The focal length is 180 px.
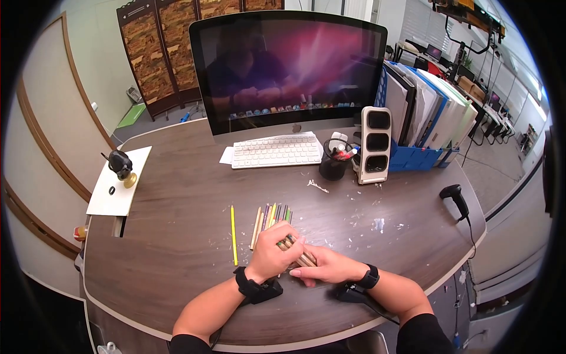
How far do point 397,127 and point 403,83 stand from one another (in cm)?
14.0

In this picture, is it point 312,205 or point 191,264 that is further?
point 312,205

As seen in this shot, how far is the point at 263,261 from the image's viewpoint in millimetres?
275

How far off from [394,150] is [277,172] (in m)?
0.375

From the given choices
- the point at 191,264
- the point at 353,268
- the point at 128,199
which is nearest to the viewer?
the point at 353,268

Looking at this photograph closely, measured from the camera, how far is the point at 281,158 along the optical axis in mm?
560

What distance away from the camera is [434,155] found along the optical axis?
0.491 meters

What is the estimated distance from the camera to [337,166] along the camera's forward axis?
1.728 feet

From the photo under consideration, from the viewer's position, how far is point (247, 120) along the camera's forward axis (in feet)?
2.537

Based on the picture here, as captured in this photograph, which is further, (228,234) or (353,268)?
(228,234)

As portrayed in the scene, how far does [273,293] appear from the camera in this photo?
0.301 meters

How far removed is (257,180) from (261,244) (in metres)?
0.264

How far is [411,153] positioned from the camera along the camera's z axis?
483 millimetres

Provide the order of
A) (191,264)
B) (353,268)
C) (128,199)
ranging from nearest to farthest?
1. (353,268)
2. (191,264)
3. (128,199)

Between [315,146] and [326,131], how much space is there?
0.116m

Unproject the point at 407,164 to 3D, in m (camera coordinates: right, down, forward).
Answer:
(0.459, -0.026, 0.539)

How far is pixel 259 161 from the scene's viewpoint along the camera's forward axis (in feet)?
1.830

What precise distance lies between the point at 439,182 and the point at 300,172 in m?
0.603

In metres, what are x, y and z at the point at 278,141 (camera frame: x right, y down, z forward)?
(-0.004, -0.100, 0.598)

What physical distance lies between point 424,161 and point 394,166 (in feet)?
0.467

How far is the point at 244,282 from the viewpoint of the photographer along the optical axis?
0.271 metres

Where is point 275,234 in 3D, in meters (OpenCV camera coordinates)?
(-0.009, 0.104, 0.291)
